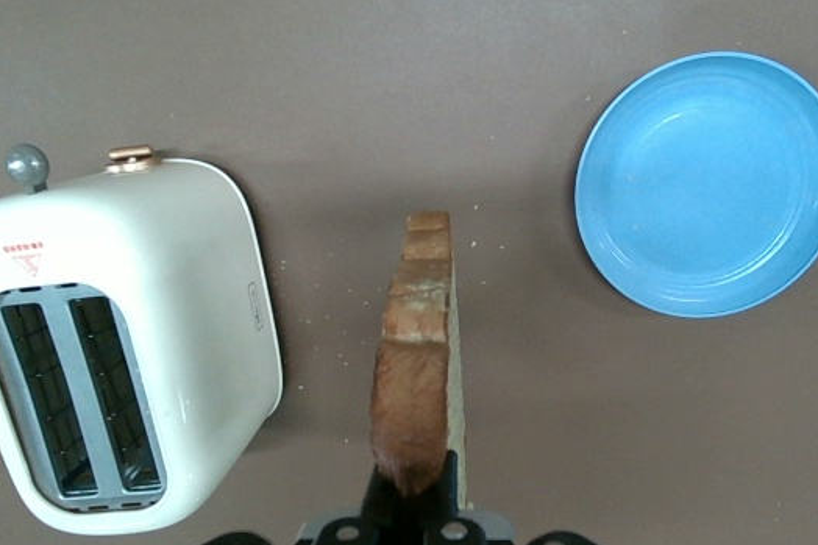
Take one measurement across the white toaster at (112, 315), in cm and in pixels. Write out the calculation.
Physical span ≈ 22.1 cm
Opposite edges: (85, 179), (155, 528)
Apparent span = √((155 − 85)² + (528 − 179)²) = 356 px
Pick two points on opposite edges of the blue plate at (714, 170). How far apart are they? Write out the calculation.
Physical span ≈ 19.9 cm
Opposite edges: (710, 53), (710, 316)
Apparent span = 316 − 53 = 263 px
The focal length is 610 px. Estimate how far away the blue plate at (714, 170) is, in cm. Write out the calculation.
Depth = focal length × physical span ÷ apparent span = 610 × 19.9 ÷ 263 = 46.2 cm
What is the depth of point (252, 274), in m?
0.469
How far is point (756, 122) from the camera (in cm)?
44.8
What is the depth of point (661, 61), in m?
0.448
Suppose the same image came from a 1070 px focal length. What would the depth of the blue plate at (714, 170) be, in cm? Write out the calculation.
Depth = focal length × physical span ÷ apparent span = 1070 × 19.9 ÷ 263 = 81.0 cm
